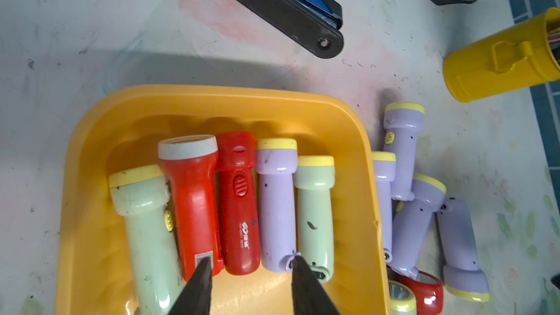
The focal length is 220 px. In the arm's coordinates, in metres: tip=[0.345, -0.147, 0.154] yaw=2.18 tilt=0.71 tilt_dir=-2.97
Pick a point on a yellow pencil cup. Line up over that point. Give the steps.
Yellow pencil cup: pixel (507, 62)
Spot straight below the gripper: (212, 217)
Gap right in the picture ≈ 0.403 m
Gap up in the picture ≈ 0.180 m
Picture right, in the arm's axes = (cos(yaw), sin(yaw)) = (cos(2.18), sin(2.18)) = (-0.572, 0.820)
Picture up, in the arm's axes = (-sin(yaw), cos(yaw)) = (-0.820, -0.572)
Move = gap right × picture right + gap up × picture up = 0.403 × (-0.572, 0.820) + 0.180 × (-0.820, -0.572) = (-0.378, 0.227) m
Goal = tip + move = (0.345, -0.147) + (-0.378, 0.227) = (-0.033, 0.080) m
Distance to move = √((-0.378)² + 0.227²) = 0.441 m
Lined up before the move (within 0.02 m)? 0.441 ≥ 0.02, so no
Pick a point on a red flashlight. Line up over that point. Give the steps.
Red flashlight: pixel (236, 143)
Spot straight below the gripper: (212, 217)
Gap right in the picture ≈ 0.019 m
Gap up in the picture ≈ 0.060 m
Picture right, in the arm's axes = (cos(yaw), sin(yaw)) = (cos(2.18), sin(2.18)) = (-0.572, 0.820)
Picture up, in the arm's axes = (-sin(yaw), cos(yaw)) = (-0.820, -0.572)
Move = gap right × picture right + gap up × picture up = 0.019 × (-0.572, 0.820) + 0.060 × (-0.820, -0.572) = (-0.060, -0.019) m
Goal = tip + move = (0.345, -0.147) + (-0.060, -0.019) = (0.285, -0.166) m
Distance to move = √((-0.060)² + (-0.019)²) = 0.063 m
Lined up before the move (within 0.02 m)? 0.063 ≥ 0.02, so no
